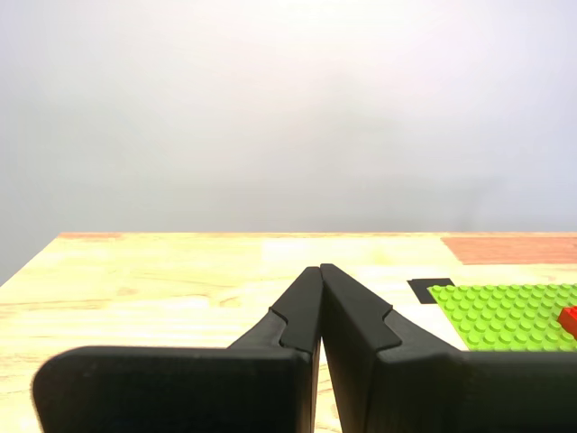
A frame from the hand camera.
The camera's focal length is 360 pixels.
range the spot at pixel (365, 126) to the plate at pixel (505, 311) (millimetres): 710
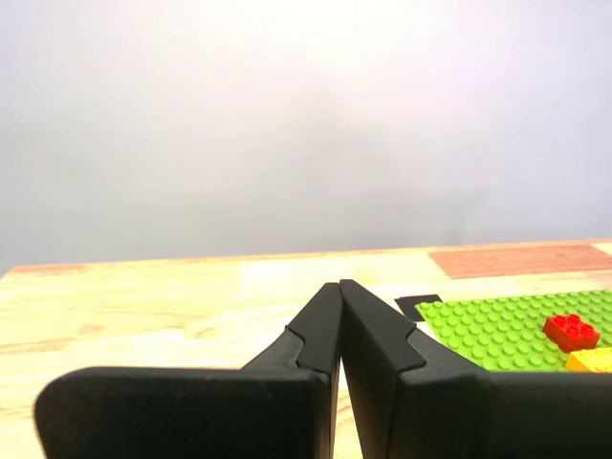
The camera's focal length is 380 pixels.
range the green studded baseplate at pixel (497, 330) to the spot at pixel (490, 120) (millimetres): 843
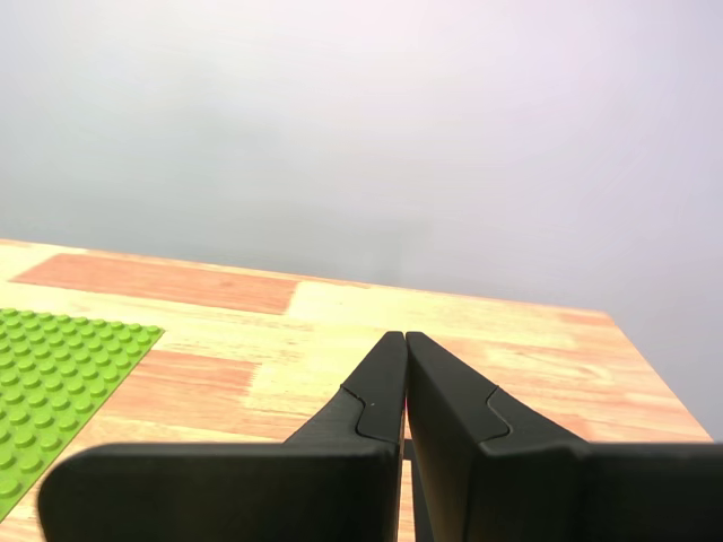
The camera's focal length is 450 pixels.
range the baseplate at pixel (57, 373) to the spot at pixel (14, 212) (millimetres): 997
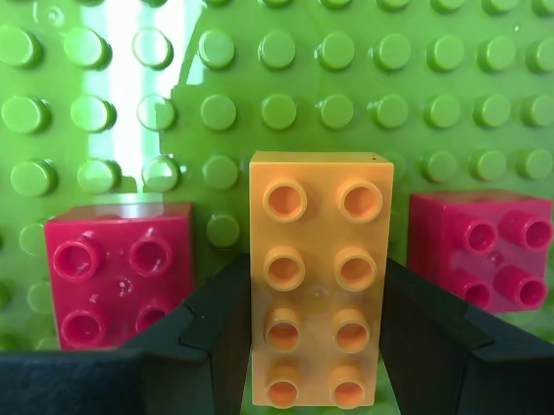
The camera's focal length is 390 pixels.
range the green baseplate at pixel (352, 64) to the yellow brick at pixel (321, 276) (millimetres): 60
